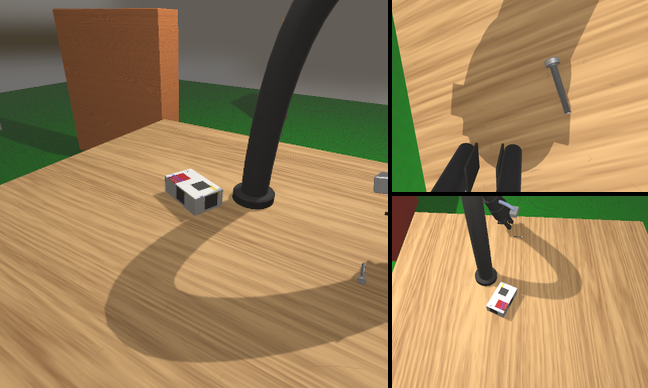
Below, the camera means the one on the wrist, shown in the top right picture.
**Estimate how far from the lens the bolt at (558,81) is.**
about 5.0 inches

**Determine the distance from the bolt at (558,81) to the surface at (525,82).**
about 1.1 inches

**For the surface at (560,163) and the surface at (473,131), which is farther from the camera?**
the surface at (473,131)

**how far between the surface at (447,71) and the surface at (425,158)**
about 3.3 inches

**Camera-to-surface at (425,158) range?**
about 6.5 inches

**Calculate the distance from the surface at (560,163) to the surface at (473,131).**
about 3.1 inches

